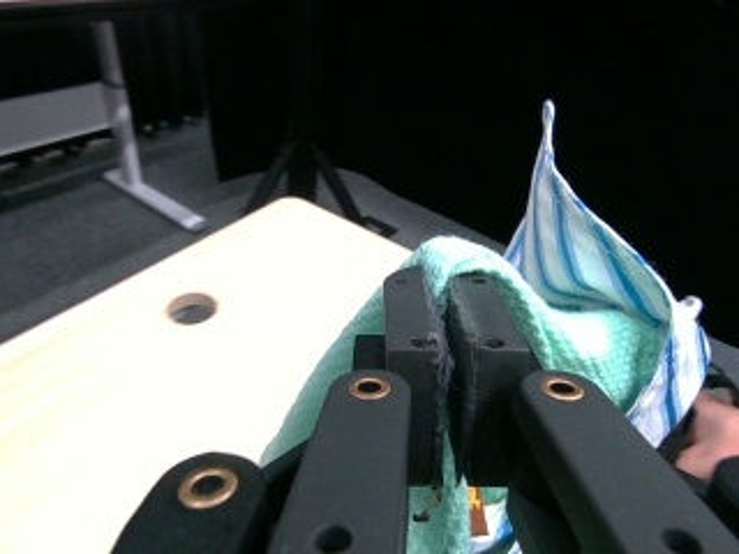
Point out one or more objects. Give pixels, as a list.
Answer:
- green cloth [610,349]
- striped cloth [580,245]

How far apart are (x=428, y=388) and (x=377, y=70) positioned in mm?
1655

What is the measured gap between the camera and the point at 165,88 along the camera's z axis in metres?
2.311

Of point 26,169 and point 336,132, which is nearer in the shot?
point 336,132

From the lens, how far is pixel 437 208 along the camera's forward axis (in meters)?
1.751

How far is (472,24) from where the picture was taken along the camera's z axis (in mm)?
1358

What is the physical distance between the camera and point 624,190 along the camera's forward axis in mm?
1356

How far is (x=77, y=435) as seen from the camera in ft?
1.316

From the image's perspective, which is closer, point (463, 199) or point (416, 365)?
point (416, 365)

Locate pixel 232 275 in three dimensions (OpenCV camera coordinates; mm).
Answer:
(-154, -1, 571)

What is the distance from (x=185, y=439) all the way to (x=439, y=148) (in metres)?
1.373

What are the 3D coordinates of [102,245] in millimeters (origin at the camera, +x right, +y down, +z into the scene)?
(-874, -102, 1677)

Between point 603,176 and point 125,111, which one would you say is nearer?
point 603,176

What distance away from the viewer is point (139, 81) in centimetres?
219.7

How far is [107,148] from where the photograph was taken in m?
2.168

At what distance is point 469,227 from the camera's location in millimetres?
1700

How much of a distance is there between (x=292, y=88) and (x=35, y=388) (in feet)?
4.547

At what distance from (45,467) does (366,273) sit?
357mm
